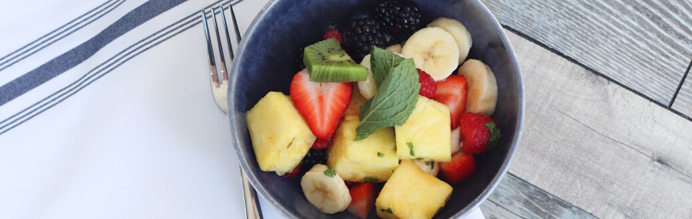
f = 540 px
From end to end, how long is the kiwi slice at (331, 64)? That's around 36mm.
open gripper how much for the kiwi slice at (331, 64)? Best guess: 22mm.
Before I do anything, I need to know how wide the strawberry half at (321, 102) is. I'd estimate 35mm.
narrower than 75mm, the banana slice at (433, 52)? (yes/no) Yes
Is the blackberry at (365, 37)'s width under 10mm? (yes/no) No
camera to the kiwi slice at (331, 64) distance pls About 284mm from the camera.
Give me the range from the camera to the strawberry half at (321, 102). It's roughly 290mm from the lens.
